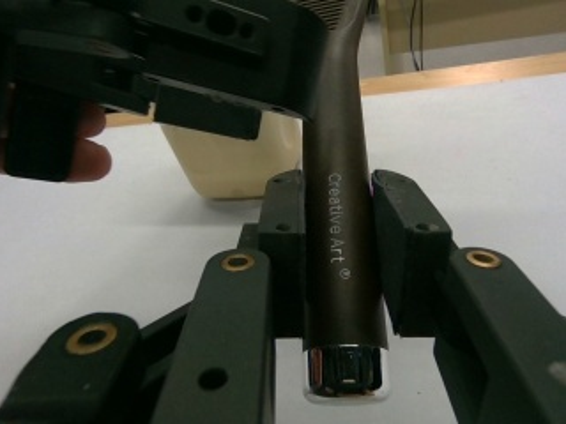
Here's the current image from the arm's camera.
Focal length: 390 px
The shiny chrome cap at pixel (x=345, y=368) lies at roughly 7.4 cm from the camera.
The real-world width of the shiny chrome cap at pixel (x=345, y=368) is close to 1.0 cm.
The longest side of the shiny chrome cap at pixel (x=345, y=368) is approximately 1.6 cm.
